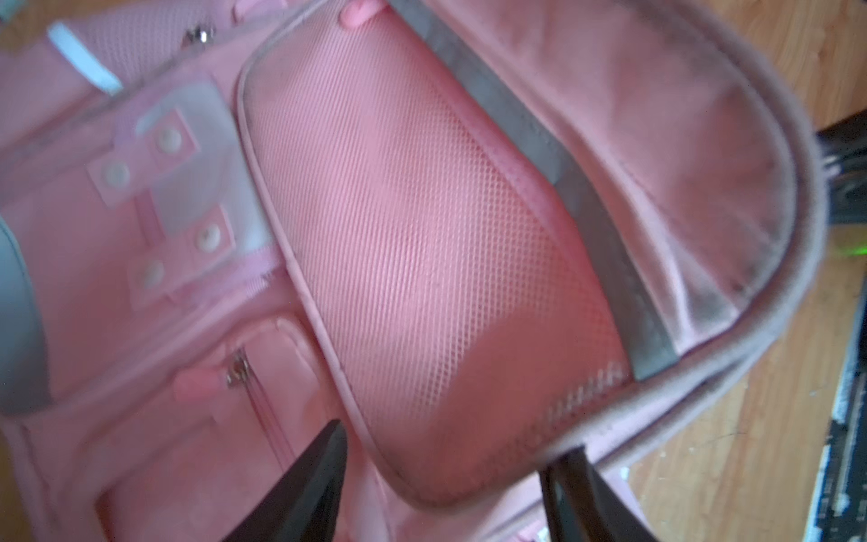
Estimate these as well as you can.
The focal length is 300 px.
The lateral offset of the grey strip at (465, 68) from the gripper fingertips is 1.1cm right.
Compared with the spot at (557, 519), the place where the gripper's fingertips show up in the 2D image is higher.
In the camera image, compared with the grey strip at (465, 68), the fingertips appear lower.
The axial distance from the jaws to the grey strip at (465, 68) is 7.0cm.
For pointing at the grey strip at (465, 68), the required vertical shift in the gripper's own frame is up.
